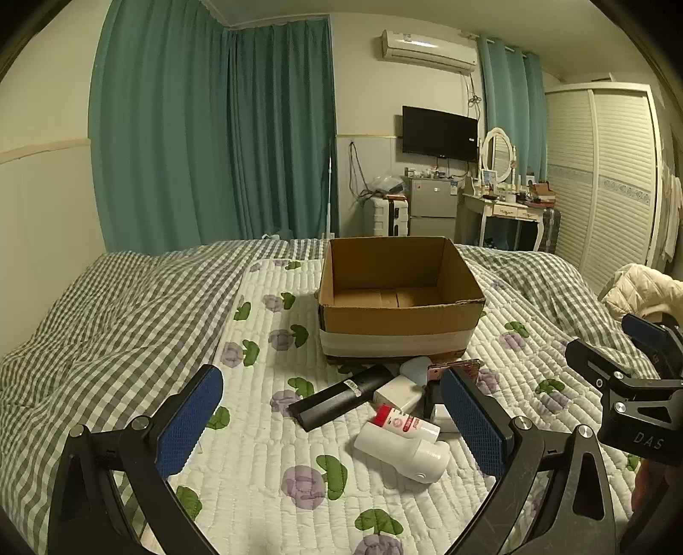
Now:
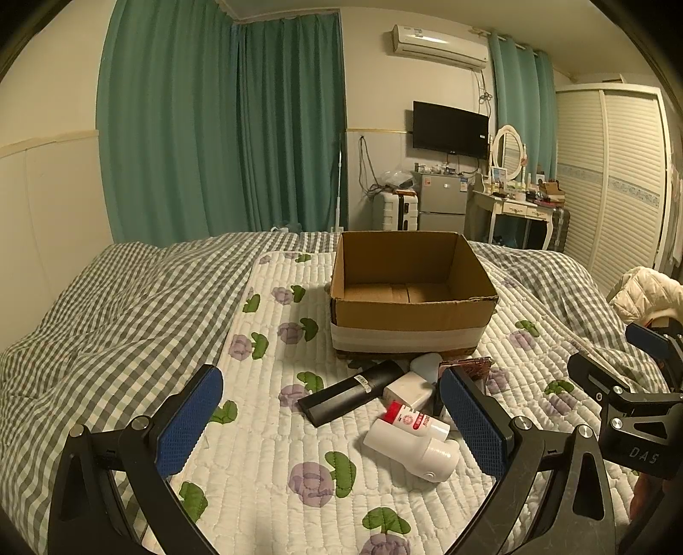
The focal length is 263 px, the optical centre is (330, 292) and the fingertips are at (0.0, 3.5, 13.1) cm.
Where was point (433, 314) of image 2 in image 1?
[421, 318]
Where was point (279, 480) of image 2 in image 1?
[272, 484]
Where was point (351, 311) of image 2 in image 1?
[340, 317]
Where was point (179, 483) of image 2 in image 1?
[175, 486]
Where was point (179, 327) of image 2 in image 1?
[171, 335]
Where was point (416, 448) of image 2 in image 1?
[406, 449]
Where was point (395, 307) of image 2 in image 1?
[383, 312]
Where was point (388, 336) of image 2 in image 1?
[378, 341]
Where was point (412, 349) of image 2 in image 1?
[401, 353]
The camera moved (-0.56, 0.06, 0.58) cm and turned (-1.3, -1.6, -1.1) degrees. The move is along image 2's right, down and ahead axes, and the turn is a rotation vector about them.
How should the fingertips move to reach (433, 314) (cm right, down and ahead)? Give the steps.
In image 1: (421, 318)
Lens distortion: small
Corrected for the turn = (421, 318) rotated by (1.3, 1.6, 1.1) degrees = (429, 314)
Disparity in x = 429 - 433 = -4 px, too small to triangulate
Depth ≈ 29.0 cm
Right of the camera ≈ 11.9 cm
Down from the camera ≈ 2.7 cm
Offset = (right, down, depth) - fingertips = (11.9, 2.7, 29.0) - (0.0, 3.5, 13.1) = (11.9, -0.8, 15.9) cm
Between the fingers? no
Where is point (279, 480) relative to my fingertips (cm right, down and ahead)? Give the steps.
In image 1: (272, 484)
Lens distortion: too large to triangulate
Depth ≈ 19.4 cm
Right of the camera ≈ -4.7 cm
Down from the camera ≈ 17.5 cm
Offset = (right, down, depth) - fingertips = (-4.7, 17.5, 19.4) - (0.0, 3.5, 13.1) = (-4.7, 14.0, 6.3) cm
Between the fingers? no
